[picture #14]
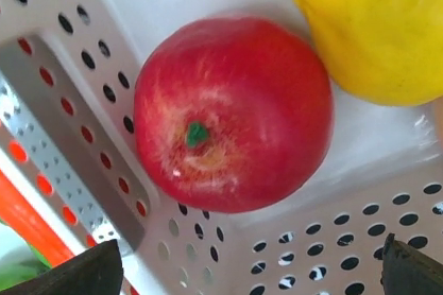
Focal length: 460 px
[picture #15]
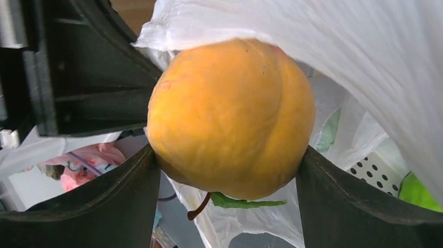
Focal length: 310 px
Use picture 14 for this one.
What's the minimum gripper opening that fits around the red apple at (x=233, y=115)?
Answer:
The width of the red apple at (x=233, y=115) is 7.0cm.
